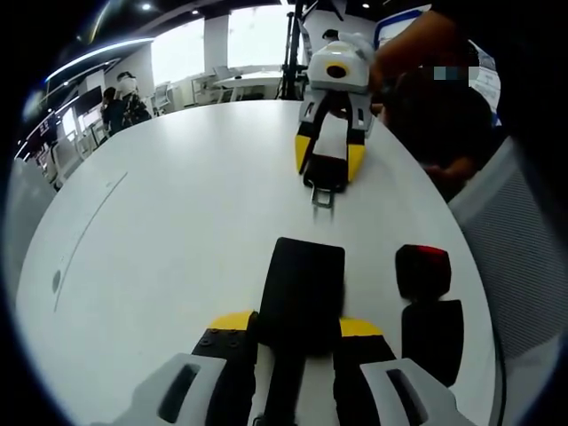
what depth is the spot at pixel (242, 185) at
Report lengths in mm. 219 mm
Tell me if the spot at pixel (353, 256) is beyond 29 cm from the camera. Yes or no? No
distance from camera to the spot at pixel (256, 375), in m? 0.097 m
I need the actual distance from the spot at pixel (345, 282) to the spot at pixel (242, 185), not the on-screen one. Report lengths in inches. 6.3 in
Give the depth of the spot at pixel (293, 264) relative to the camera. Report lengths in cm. 11.8 cm
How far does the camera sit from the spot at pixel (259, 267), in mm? 153 mm
